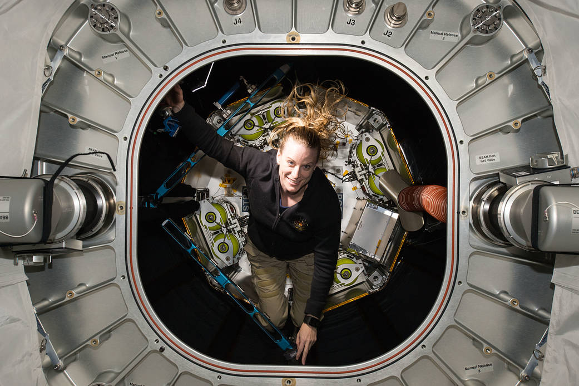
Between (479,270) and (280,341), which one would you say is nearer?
(479,270)

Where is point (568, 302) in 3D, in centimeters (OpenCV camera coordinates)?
(124, 48, 142)

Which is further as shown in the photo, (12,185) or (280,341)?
(280,341)

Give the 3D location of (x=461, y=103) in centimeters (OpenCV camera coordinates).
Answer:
(97, -51, 181)

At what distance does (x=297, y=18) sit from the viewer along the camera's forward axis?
1793mm

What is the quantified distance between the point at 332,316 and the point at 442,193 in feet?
4.17

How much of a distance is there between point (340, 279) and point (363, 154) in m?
1.06

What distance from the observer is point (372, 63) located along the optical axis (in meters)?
1.85

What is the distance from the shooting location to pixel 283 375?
186 cm

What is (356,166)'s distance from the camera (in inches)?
105

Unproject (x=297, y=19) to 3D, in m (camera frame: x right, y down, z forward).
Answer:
(0.04, -0.97, 1.79)

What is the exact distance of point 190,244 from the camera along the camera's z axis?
229cm

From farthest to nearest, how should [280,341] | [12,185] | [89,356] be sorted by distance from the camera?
[280,341], [89,356], [12,185]

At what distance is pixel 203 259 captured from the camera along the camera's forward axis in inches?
98.1

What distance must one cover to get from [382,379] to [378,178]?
145 cm

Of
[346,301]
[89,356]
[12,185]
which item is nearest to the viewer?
[12,185]

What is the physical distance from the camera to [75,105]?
69.1 inches

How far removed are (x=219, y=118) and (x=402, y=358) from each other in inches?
81.4

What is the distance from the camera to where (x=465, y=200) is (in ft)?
5.84

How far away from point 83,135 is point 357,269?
85.0 inches

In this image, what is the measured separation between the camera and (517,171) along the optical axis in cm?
159

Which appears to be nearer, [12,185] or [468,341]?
[12,185]

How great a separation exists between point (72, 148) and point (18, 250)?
57cm
